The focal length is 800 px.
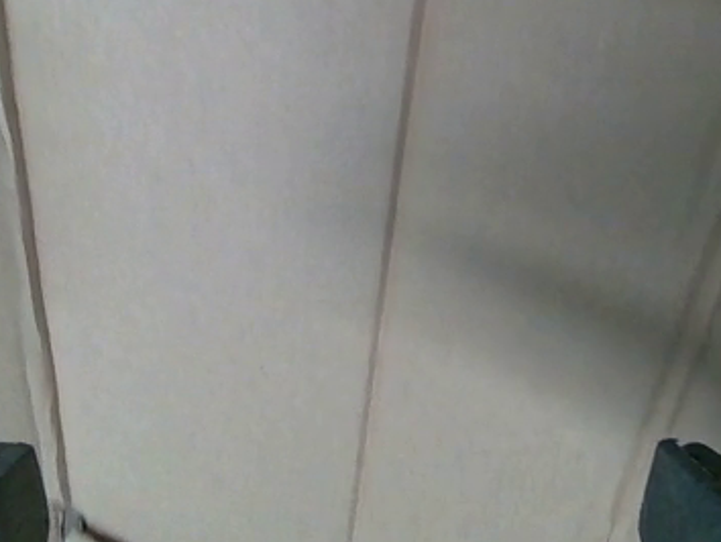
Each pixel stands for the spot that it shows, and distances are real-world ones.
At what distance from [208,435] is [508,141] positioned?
0.352ft

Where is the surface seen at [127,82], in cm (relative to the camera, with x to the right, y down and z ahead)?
(-4.7, -3.8, 15.7)

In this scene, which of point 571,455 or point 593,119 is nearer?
point 593,119

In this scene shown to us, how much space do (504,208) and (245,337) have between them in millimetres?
68

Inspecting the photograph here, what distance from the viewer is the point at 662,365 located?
0.424 ft

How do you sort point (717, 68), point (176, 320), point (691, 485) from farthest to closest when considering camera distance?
point (176, 320) > point (717, 68) > point (691, 485)

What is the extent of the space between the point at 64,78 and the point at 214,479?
10.2 centimetres

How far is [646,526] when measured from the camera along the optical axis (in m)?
0.100

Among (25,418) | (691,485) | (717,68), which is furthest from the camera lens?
(25,418)

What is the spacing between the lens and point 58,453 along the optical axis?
0.226 meters

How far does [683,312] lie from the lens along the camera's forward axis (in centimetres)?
12.4

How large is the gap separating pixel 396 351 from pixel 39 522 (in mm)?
76

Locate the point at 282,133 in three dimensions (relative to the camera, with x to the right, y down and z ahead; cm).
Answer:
(-1.5, -2.6, 14.7)

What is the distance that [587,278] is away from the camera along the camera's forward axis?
0.130 meters

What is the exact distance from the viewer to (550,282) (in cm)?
13.4

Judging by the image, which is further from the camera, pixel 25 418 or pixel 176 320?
pixel 25 418

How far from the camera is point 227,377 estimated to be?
181 millimetres

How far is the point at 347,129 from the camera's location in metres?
0.140

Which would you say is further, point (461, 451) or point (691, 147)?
point (461, 451)

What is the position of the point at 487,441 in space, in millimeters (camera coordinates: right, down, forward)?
(24, 32, 154)

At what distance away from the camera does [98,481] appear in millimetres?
226

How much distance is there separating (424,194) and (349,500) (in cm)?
7.6

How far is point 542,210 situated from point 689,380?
0.035 meters
